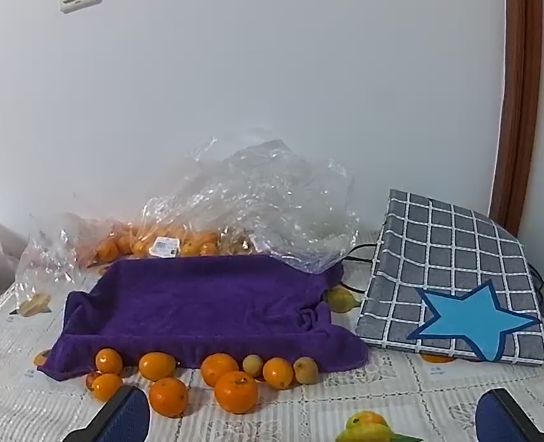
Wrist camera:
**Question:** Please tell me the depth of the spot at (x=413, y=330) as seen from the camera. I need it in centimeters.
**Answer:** 41.5 cm.

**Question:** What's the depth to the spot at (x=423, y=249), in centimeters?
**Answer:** 55.0 cm.

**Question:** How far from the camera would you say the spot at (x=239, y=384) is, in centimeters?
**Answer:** 34.4 cm.

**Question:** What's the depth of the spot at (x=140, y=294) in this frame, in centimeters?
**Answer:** 56.5 cm.

